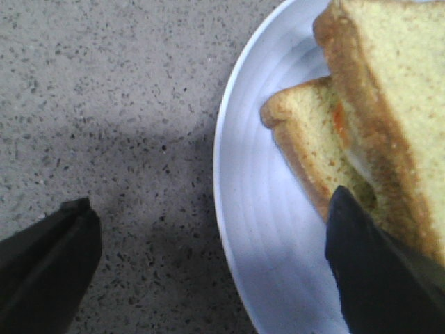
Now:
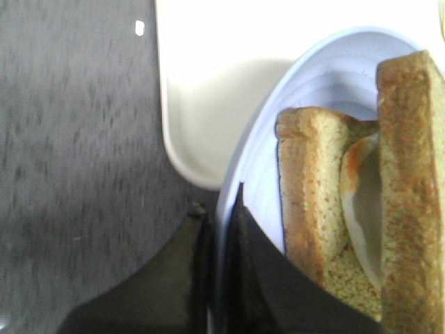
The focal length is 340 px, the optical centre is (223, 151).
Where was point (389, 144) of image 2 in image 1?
moved
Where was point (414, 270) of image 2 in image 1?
moved
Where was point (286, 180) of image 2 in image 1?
moved
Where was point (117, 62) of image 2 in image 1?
out of view
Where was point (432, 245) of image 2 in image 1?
moved
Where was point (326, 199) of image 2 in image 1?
moved
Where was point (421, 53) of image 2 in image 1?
moved
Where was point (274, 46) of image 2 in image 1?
out of view
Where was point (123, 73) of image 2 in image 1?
out of view
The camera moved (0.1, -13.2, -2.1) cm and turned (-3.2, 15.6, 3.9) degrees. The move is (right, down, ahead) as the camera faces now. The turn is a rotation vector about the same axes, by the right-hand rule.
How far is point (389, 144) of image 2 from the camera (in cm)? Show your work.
Same point in image 1: it moved, so can't triangulate
Estimated depth ≈ 13.5 cm
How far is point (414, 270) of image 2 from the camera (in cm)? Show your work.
Same point in image 1: it moved, so can't triangulate
Estimated depth ≈ 12.1 cm
